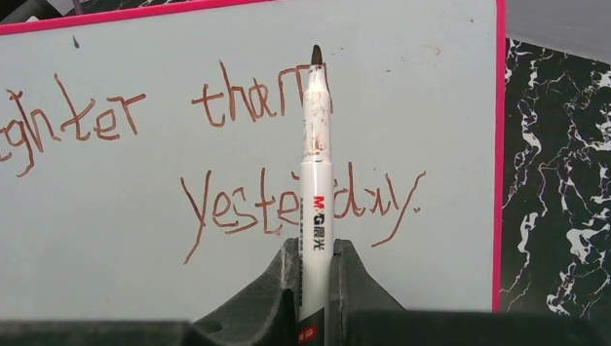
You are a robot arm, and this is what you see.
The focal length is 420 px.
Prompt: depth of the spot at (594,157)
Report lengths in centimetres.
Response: 46.6 centimeters

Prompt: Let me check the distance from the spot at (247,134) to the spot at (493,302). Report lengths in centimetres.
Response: 23.5 centimeters

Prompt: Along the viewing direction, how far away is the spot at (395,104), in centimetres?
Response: 28.7 centimeters

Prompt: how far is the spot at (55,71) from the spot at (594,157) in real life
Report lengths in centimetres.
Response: 53.2 centimeters

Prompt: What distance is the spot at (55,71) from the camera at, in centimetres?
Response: 29.7 centimeters

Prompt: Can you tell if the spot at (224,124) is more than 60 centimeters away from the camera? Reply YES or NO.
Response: NO

